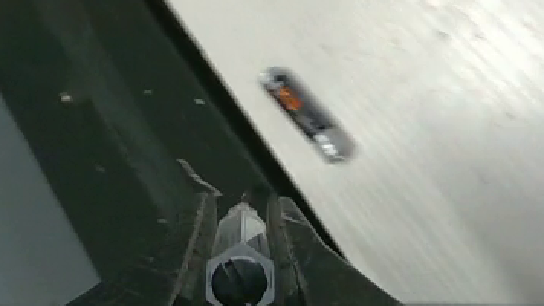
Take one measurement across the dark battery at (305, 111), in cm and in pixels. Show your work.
Physical size ≈ 4.6 cm
Edges: (269, 69), (346, 158)
Size in pixels = √((346 - 269)² + (158 - 69)²) = 118 px
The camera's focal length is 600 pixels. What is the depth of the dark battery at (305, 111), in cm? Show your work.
Distance from the camera = focal length × physical size / size in pixels = 600 × 4.6 / 118 = 23.4 cm
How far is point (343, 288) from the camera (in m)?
0.087
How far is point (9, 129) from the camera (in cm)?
37.4
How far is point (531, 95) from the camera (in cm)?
17.2
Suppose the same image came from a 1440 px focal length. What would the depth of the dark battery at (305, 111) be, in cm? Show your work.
Distance from the camera = focal length × physical size / size in pixels = 1440 × 4.6 / 118 = 56.1 cm
